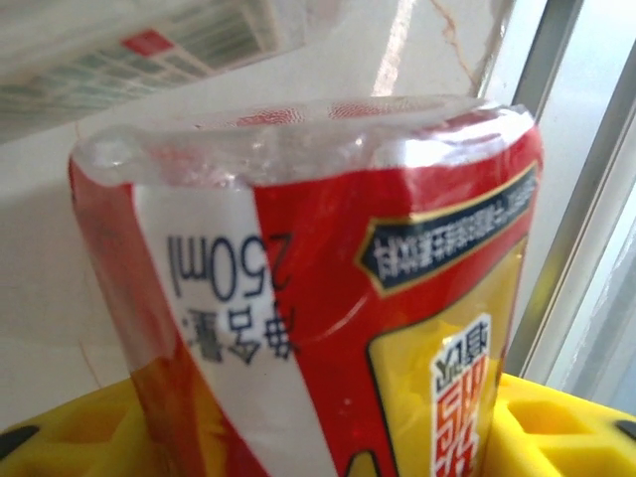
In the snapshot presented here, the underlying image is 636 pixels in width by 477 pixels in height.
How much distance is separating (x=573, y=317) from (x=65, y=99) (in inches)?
5.95

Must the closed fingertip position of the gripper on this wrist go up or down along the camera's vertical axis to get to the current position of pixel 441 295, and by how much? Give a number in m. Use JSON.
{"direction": "up", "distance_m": 0.027}

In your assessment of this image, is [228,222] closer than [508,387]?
Yes

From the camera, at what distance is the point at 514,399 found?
0.233 ft

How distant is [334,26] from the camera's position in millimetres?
84

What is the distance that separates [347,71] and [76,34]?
55 mm

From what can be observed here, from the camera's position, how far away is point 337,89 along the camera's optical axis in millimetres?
89

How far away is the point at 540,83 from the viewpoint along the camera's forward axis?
9.8 centimetres

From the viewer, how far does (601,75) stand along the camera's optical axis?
10.2 centimetres

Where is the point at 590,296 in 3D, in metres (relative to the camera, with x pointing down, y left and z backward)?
(0.019, -0.087, -0.124)

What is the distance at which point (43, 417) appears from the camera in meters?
0.07

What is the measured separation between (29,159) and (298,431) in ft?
0.25

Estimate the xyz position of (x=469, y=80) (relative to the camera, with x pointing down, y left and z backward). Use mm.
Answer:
(-38, -37, -94)

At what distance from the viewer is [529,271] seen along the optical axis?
0.385 ft

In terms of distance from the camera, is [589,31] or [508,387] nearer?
[508,387]

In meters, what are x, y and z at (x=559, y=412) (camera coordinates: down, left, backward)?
(0.030, -0.042, -0.067)

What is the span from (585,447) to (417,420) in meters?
0.03

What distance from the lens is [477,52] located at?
9.3 cm

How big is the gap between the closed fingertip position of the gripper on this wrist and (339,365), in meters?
0.05

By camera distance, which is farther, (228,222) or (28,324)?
(28,324)

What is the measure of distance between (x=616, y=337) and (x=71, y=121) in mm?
170

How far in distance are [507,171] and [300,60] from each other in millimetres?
53

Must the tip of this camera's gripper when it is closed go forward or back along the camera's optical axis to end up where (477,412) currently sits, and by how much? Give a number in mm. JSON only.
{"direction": "back", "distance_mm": 34}

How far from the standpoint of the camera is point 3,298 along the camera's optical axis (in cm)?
8.7

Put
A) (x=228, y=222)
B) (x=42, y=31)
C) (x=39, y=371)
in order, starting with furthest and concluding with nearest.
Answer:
(x=39, y=371) → (x=42, y=31) → (x=228, y=222)

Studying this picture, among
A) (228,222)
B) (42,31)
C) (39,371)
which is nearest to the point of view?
(228,222)

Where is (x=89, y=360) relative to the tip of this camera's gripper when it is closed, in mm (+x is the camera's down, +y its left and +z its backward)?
(-4, 58, -3)
